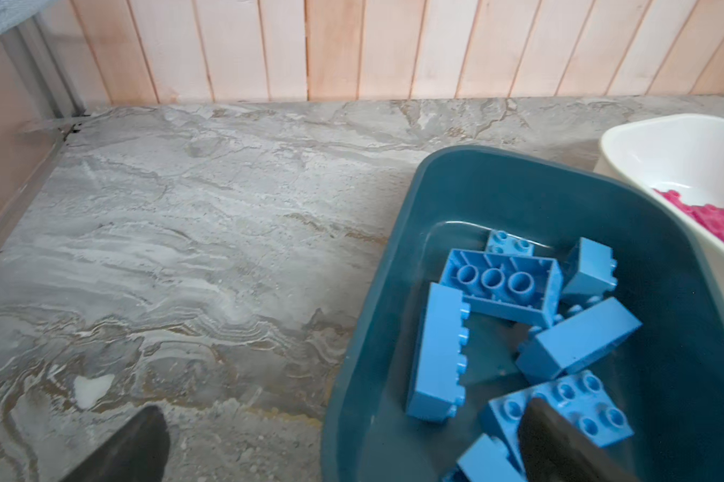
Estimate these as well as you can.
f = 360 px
Q1. Depth estimate for the dark teal tub at column 534, row 185, please.
A1. Roughly 26.1 centimeters

Q2. how far ahead along the gripper direction is the blue legos at column 500, row 285
A2. Roughly 10.9 centimeters

Q3. Estimate the left/right move needed to align the gripper with the dark teal tub at column 534, row 185.
A3. Right: 14.2 centimeters

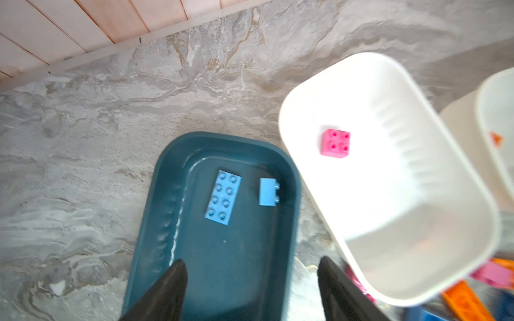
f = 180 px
Q4. Depth estimate for the dark teal container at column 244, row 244, please.
A4. Roughly 24.5 centimeters

Q5. Estimate the left/right move needed to align the gripper with the dark teal container.
A5. Left: 0.7 centimeters

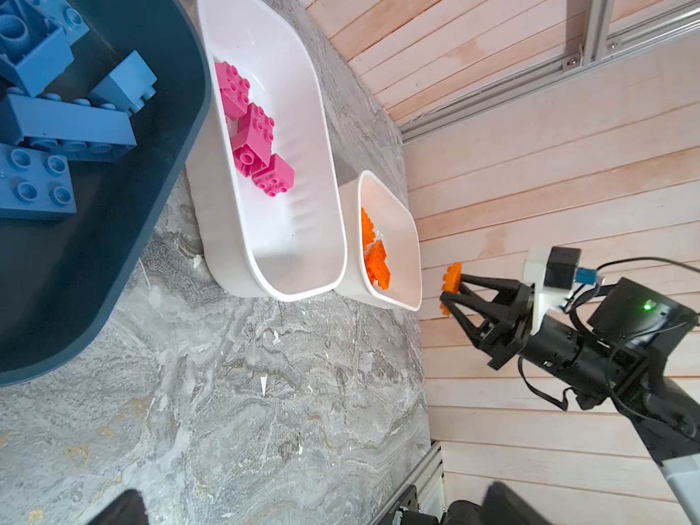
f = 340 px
Q6. Depth estimate for the teal tub at column 55, row 310, please.
A6. Roughly 18.8 centimeters

Q7. Estimate the left/right move needed to align the gripper with the teal tub at column 55, row 310.
A7. Left: 13.8 centimeters

